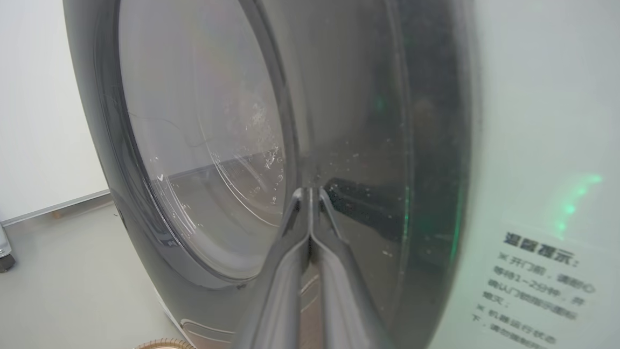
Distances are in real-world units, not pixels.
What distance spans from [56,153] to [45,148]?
0.04 meters

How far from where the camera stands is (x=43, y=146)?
3.191 feet

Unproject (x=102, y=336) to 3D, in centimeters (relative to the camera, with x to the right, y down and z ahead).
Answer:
(-49.5, 38.8, 59.8)

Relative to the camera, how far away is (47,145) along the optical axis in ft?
3.22

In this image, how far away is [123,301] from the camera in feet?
2.25

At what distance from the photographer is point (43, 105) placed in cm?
93.6

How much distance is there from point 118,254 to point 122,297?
0.644 feet

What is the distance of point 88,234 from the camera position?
92.1 cm

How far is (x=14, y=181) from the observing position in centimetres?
94.2

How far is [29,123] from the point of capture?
0.92 m

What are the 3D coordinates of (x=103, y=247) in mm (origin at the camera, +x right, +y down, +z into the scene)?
(-706, 250, 863)

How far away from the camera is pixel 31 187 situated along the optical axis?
0.98 metres

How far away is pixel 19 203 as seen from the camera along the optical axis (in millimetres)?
971

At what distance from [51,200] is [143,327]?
0.84 m

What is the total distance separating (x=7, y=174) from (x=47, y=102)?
0.32 m

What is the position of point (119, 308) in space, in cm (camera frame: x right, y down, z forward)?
(-50.3, 35.4, 66.8)

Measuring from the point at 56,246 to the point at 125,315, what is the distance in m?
0.46

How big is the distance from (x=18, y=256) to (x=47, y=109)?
21.59 inches
